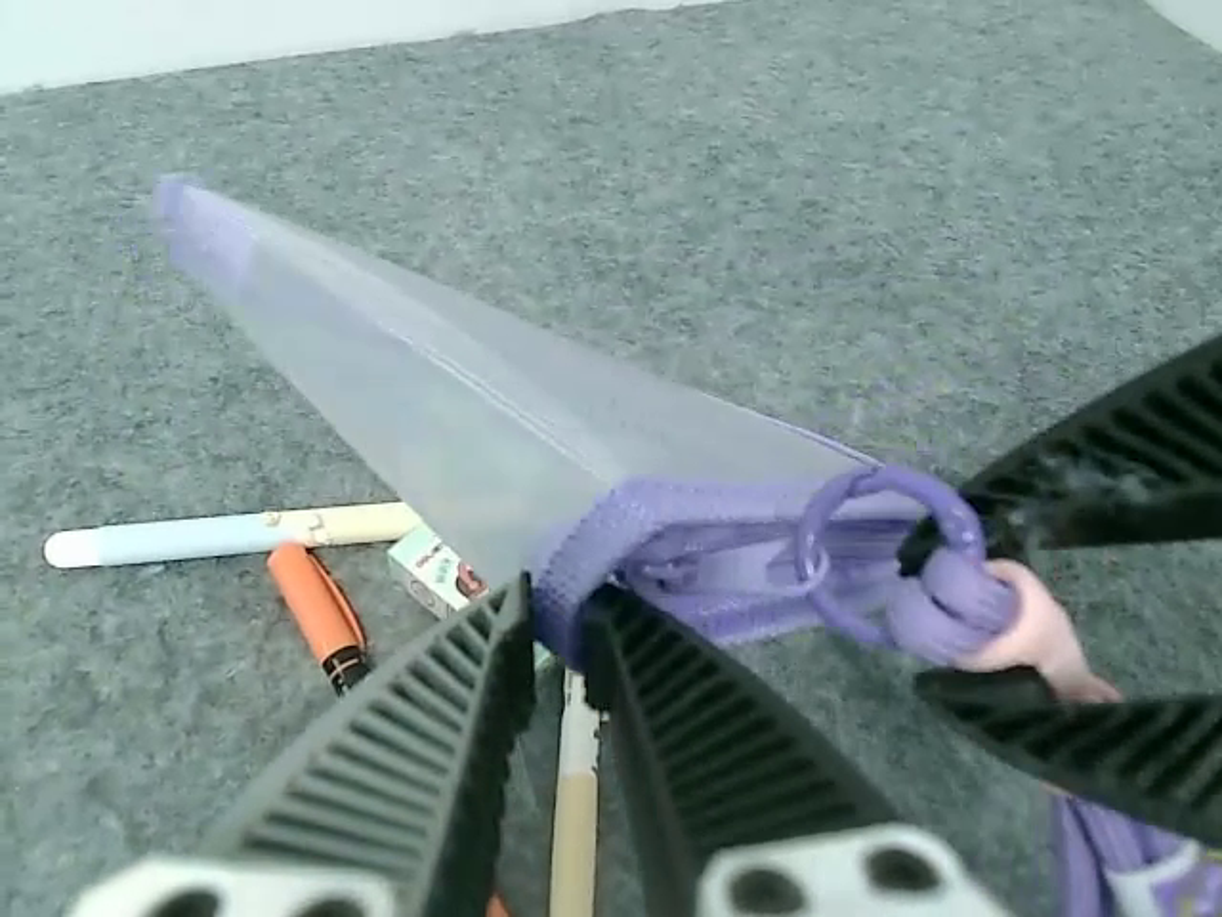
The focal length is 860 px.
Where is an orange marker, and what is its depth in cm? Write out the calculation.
Position in the image: (314, 606)
Endpoints: (298, 626), (349, 599)
Apparent size = sqrt((349 - 298)^2 + (626 - 599)^2) = 58 px
Actual size: about 1.6 cm
Depth = focal length * actual size / apparent size = 860 * 1.6 / 58 = 23.7 cm
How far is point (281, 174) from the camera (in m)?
0.387
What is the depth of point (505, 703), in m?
0.104
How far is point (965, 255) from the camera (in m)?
0.418
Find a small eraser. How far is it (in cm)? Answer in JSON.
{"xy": [430, 568], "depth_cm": 25.8}
